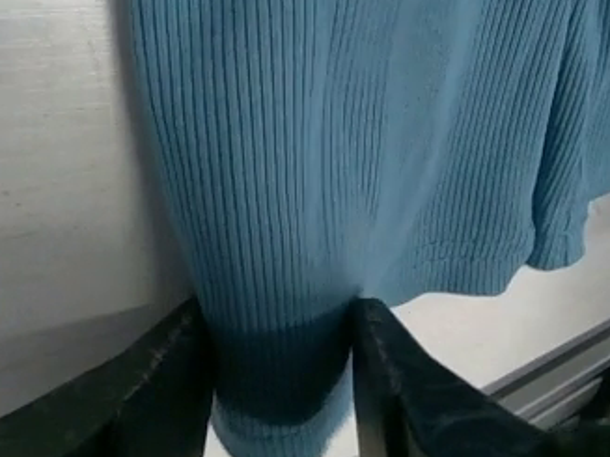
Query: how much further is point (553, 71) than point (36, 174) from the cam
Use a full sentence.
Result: Along the optical axis, point (553, 71) is offset behind point (36, 174) by 0.050 m.
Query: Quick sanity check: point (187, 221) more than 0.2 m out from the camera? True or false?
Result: False.
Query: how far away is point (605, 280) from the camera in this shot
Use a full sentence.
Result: Point (605, 280) sits 0.299 m from the camera.
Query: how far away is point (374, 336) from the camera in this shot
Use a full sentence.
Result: The z-distance from the camera to point (374, 336) is 0.117 m.
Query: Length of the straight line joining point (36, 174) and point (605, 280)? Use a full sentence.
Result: A straight line from point (36, 174) to point (605, 280) would be 0.251 m long.
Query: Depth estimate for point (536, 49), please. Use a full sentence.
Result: The photo places point (536, 49) at a depth of 0.156 m.
